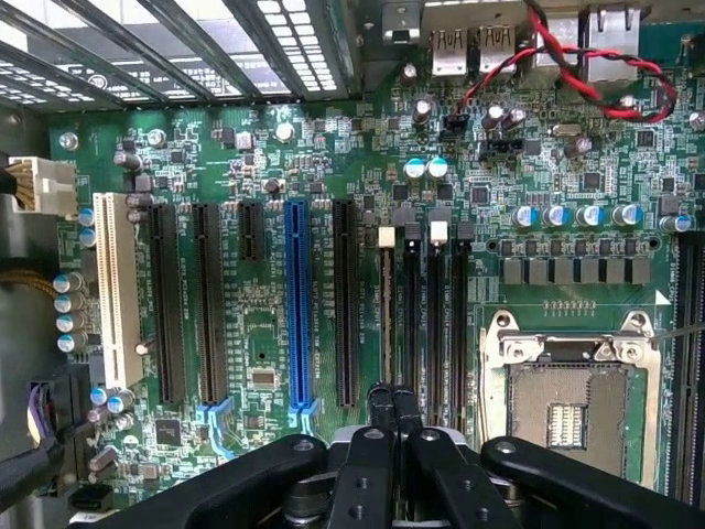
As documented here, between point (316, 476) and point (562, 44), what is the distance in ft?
0.52

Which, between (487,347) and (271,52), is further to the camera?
(487,347)

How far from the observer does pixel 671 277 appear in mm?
180

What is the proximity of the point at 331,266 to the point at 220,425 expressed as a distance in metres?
0.09

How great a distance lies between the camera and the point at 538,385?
7.35 inches

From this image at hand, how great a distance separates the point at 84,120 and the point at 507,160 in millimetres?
188

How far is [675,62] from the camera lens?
17.2 centimetres

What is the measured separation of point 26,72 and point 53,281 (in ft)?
0.30

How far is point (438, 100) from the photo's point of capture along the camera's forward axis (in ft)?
0.59

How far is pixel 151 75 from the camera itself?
16.5 cm

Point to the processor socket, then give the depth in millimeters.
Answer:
(571,397), 186 millimeters

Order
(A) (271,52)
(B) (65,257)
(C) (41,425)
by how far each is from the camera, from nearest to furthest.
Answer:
1. (A) (271,52)
2. (C) (41,425)
3. (B) (65,257)

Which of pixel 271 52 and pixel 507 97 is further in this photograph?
pixel 507 97

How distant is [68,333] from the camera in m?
0.20

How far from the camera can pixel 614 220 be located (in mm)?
179

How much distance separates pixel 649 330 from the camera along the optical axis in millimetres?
181

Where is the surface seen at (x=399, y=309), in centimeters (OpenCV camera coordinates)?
(2.1, 1.7, 18.9)

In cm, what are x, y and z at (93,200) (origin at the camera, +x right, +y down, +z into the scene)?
(-11.9, -3.2, 19.7)
